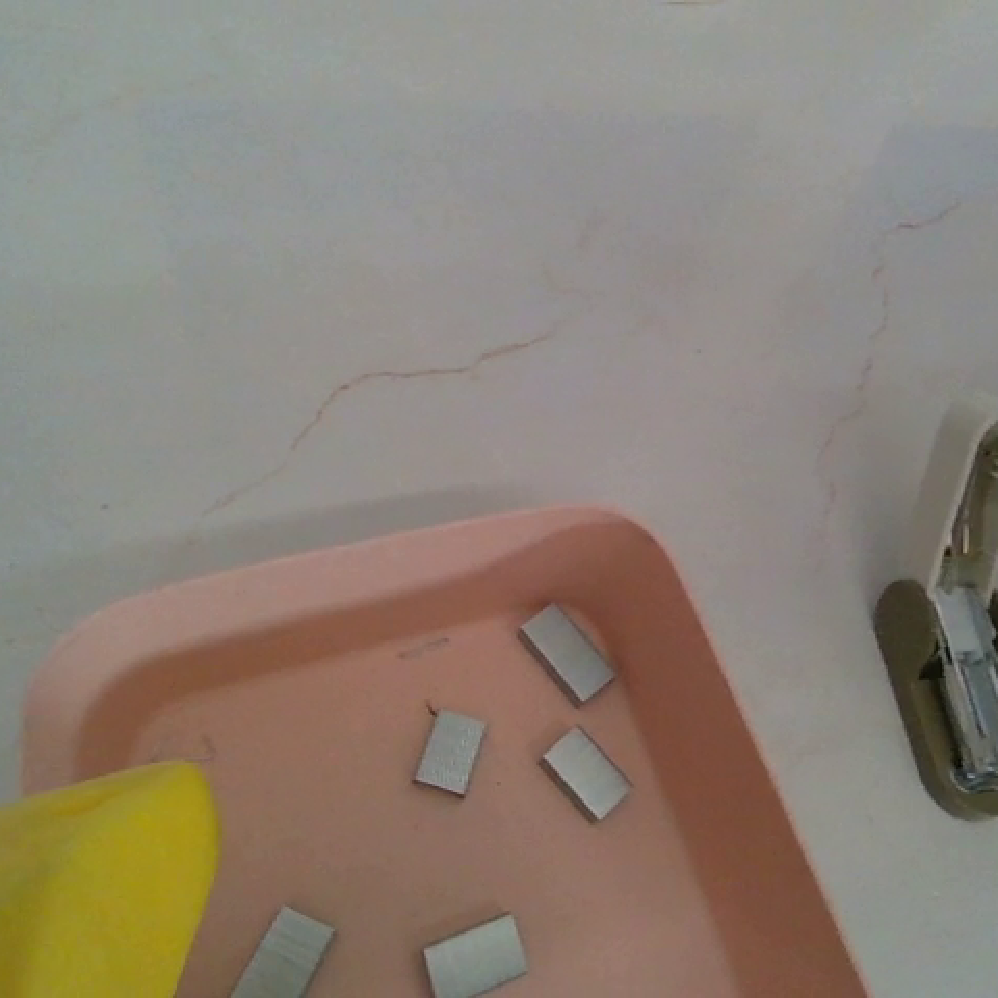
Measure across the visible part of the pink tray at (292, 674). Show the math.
Real size ≈ 13.8 cm
Opposite edges: (23, 753), (757, 753)
Size in pixels = 757 - 23 = 734 px
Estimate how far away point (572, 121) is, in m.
0.340
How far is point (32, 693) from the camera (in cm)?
14.3
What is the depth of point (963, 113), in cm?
43.2
